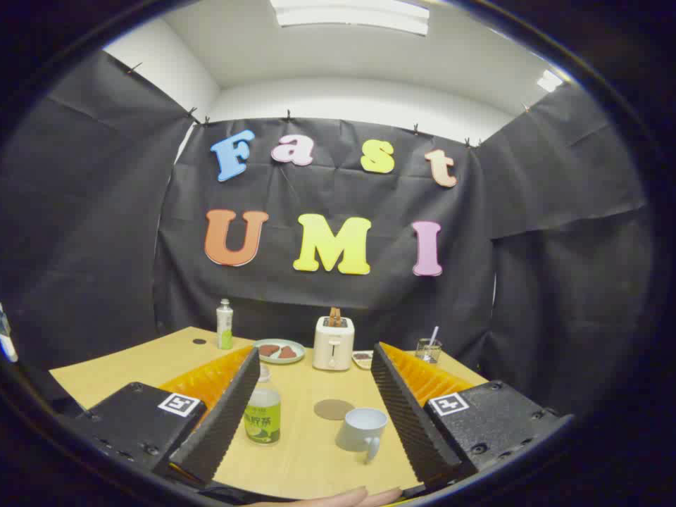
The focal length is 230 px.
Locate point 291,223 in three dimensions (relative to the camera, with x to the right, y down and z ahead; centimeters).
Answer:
(-21.1, -15.9, 102.7)

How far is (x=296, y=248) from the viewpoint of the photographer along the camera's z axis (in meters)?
1.003

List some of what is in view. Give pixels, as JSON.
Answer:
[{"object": "desk", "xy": [298, 458]}]

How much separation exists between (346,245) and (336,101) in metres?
1.169

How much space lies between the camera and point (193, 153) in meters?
0.989

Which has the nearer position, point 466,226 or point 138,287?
point 138,287

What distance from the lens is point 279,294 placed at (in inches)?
37.24

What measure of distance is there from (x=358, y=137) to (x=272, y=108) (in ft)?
2.121

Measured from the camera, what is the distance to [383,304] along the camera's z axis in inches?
38.29

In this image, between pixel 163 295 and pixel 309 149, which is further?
pixel 309 149

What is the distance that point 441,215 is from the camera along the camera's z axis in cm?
108.2

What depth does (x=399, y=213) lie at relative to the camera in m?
1.077

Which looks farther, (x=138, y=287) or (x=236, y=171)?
(x=236, y=171)

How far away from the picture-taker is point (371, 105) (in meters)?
1.236

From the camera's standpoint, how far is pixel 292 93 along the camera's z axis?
3.964 ft

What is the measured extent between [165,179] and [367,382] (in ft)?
4.510

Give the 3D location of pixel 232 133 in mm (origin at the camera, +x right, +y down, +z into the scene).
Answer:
(-620, -852, 1088)

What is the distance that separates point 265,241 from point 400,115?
4.326ft
